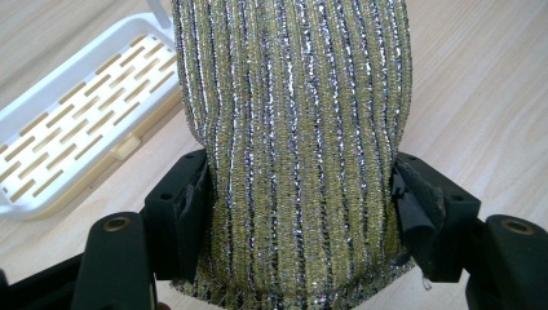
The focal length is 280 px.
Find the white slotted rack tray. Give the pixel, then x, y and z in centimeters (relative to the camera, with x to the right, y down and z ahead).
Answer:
(70,147), at (-13.6, -0.5, 18.6)

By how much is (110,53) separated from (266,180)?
19.2 centimetres

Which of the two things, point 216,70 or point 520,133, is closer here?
point 216,70

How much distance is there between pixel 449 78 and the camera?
0.640 ft

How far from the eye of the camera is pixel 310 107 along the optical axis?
78 millimetres

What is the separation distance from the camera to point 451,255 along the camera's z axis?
67 millimetres

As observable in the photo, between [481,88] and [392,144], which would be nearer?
[392,144]

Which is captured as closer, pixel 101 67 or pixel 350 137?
pixel 350 137

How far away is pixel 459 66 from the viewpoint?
0.647 feet

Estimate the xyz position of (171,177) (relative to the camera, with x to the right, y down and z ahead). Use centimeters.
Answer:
(-2.8, 0.6, 7.6)

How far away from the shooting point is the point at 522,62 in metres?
0.193

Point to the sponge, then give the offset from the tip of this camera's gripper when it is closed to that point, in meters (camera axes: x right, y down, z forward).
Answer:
(294, 136), offset (-0.004, -0.013, -0.035)

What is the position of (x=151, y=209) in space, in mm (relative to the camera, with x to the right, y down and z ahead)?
(-29, 13, 66)

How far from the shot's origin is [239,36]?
0.270 ft

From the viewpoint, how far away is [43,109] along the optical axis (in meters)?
0.194

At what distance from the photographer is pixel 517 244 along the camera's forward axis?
5.7 cm

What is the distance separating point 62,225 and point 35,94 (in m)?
0.089

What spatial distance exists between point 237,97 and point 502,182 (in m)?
0.176

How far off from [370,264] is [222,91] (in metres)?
0.065
